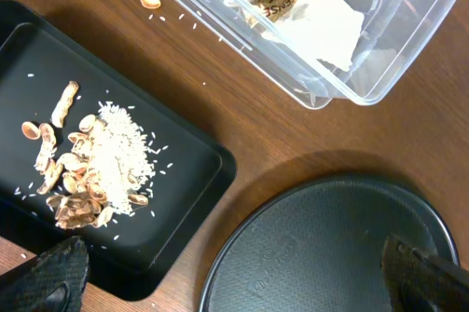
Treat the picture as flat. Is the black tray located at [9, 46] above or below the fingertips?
above
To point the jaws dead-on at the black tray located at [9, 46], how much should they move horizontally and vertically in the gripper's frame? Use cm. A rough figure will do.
left 22 and up 3
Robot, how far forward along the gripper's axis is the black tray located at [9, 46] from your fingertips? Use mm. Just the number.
236
